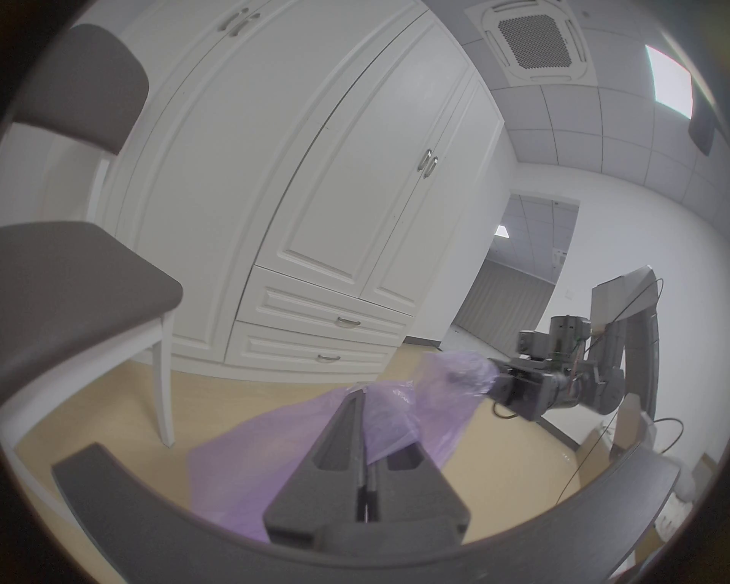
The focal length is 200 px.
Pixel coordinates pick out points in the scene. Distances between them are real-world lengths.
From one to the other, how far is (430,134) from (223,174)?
2.417ft

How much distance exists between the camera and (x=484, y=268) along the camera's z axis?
550.6cm

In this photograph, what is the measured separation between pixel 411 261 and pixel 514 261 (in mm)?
5860

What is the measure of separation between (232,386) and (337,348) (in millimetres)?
435

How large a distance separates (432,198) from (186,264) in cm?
89.7

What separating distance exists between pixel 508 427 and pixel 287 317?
1709mm

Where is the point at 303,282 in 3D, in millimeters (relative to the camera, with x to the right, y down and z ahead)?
(-194, -31, 606)

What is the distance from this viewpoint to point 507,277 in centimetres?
509.9

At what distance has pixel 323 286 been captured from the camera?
652 millimetres

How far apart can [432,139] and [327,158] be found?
461 millimetres

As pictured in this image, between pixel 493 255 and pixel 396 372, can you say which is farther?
pixel 493 255

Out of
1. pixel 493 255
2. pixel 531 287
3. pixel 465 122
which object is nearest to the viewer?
pixel 465 122

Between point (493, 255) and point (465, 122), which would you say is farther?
point (493, 255)

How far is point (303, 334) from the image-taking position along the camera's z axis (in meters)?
0.69

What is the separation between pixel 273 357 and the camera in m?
0.66

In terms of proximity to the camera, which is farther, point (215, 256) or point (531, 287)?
point (531, 287)

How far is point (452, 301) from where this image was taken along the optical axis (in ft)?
7.51

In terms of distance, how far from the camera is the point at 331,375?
0.86 m

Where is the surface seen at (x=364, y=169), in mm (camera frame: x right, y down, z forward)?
(-1, -390, 563)

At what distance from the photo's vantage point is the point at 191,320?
1.499 ft

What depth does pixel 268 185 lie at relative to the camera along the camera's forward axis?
44.4 centimetres

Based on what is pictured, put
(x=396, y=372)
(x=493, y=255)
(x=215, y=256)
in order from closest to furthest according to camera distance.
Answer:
(x=215, y=256) < (x=396, y=372) < (x=493, y=255)

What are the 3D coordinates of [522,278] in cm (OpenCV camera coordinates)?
(452.3, -39.4, 473.2)
